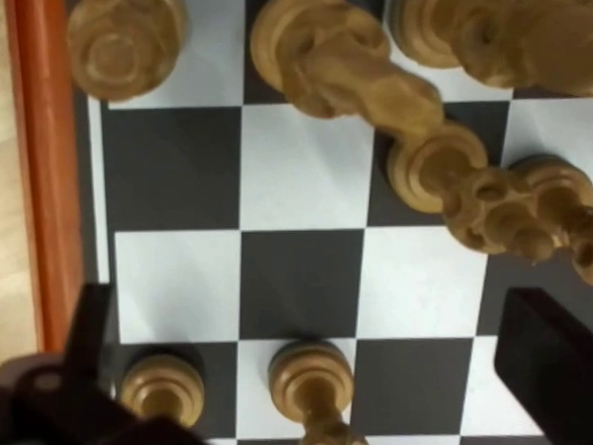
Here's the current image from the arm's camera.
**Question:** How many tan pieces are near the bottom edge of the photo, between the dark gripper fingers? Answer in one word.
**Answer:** Two

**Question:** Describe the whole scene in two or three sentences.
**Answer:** A chessboard is seen from above with several tan chess pieces on it, mostly grouped across the top and right, and two more near the bottom. An orange-brown strip runs along the left side of the board. Dark gripper fingers show at the lower left and lower right.

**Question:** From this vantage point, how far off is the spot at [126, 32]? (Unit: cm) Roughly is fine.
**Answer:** 13

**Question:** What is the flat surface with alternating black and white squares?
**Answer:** A chessboard

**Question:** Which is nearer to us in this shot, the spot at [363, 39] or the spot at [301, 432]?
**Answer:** spot at [363, 39]

